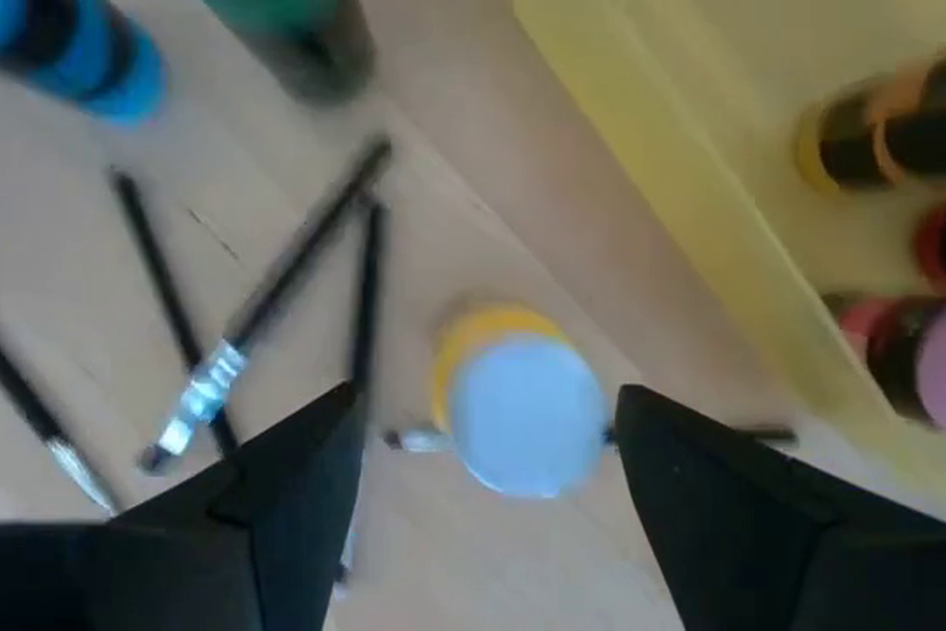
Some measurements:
**Along the approach direction, how far is the translucent yellow tray at (x=694, y=76) past the fingertips?
A: 69 millimetres
B: 28 millimetres
C: 44 millimetres
D: 107 millimetres**
D

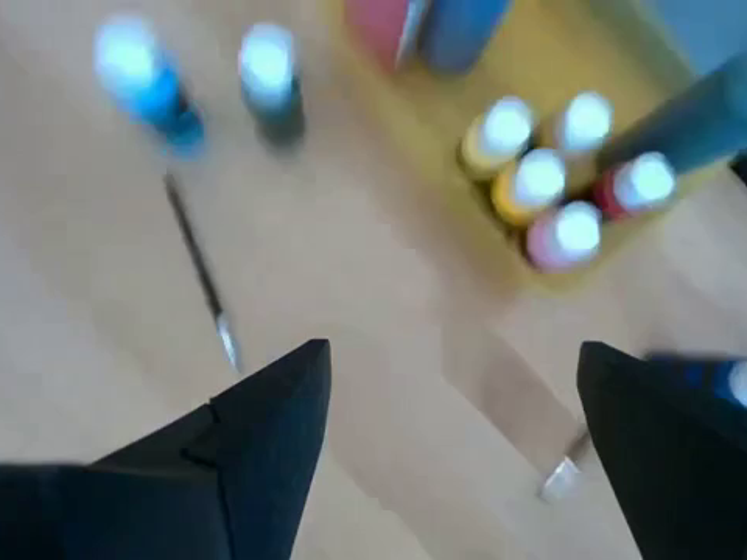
**Along the approach direction, how far is the pink bottle at (x=562, y=234) past the fingertips?
A: 37 millimetres
B: 369 millimetres
C: 171 millimetres
D: 79 millimetres**
C

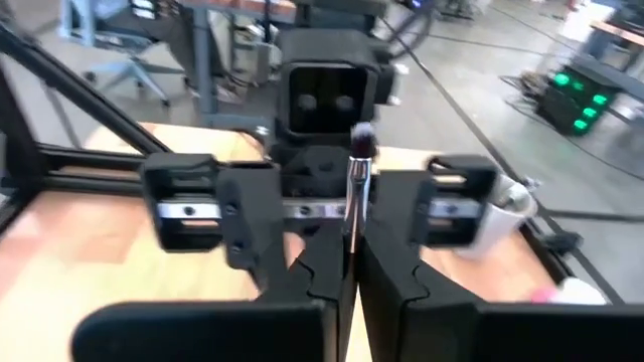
**Along the approach direction, how far is the white cup at (x=501, y=221) past the fingertips?
A: 563 millimetres
B: 265 millimetres**
B

